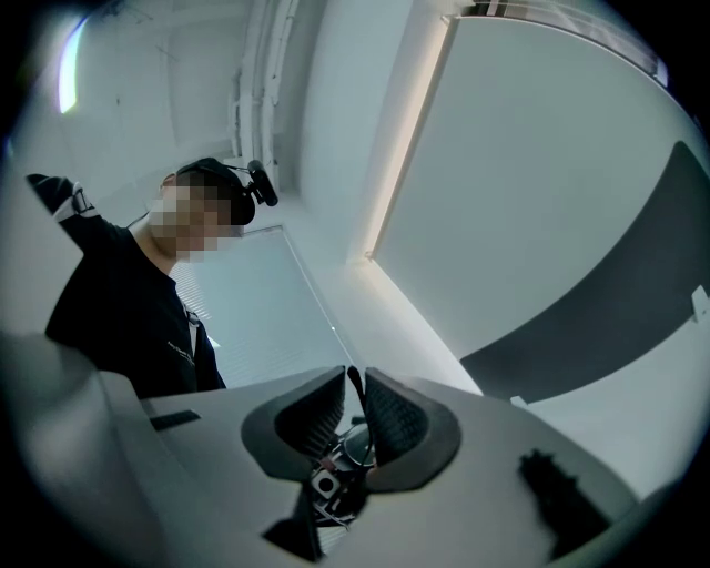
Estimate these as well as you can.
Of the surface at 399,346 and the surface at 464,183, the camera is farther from the surface at 399,346.
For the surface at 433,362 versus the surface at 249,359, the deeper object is the surface at 433,362.
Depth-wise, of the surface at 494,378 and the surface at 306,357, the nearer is the surface at 494,378.
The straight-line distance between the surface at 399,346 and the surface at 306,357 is 17.4 inches.
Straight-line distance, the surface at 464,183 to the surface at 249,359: 43.2 inches.
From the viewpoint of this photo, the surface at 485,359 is 15.8 inches away.
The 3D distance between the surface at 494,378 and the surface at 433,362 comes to 14.7 inches.
